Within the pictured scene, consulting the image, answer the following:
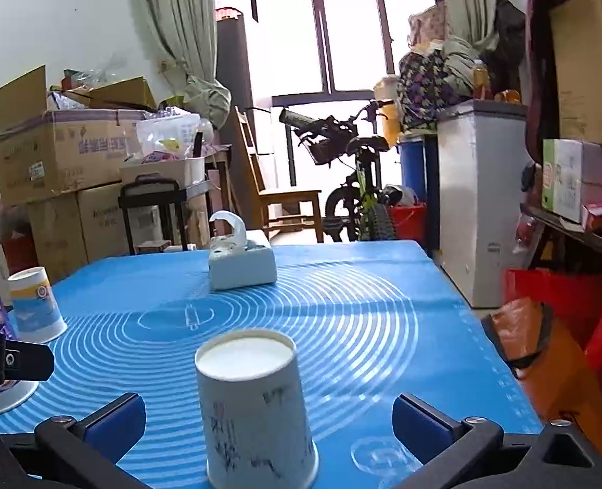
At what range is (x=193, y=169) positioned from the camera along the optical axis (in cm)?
107.9

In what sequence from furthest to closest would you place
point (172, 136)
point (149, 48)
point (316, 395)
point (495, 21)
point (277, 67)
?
1. point (277, 67)
2. point (149, 48)
3. point (495, 21)
4. point (172, 136)
5. point (316, 395)

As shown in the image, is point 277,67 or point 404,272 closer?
point 404,272

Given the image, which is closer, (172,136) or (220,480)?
(220,480)

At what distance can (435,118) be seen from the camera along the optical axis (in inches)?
73.85

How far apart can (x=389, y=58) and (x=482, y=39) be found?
4.449 feet

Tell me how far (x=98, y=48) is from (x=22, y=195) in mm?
1379

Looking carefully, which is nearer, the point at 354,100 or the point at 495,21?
the point at 495,21

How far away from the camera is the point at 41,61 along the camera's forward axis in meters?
1.419

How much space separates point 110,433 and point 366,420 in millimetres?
184

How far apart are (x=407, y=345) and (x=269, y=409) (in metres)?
0.200

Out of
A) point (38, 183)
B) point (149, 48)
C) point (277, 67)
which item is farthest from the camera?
point (277, 67)

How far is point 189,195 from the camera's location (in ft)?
3.295

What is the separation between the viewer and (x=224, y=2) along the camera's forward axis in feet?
9.503

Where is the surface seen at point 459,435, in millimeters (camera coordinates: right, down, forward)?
(42, 48, 86)

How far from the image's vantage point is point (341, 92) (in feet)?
9.892

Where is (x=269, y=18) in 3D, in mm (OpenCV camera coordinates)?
(-229, -1938, 2911)

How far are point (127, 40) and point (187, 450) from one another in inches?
91.69

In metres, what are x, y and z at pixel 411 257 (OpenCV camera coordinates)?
(0.176, 0.018, 0.604)

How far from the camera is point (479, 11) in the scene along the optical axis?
1.607 m

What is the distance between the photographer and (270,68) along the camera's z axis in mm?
2906

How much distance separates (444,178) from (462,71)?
55.0cm

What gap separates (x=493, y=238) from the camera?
53.26 inches
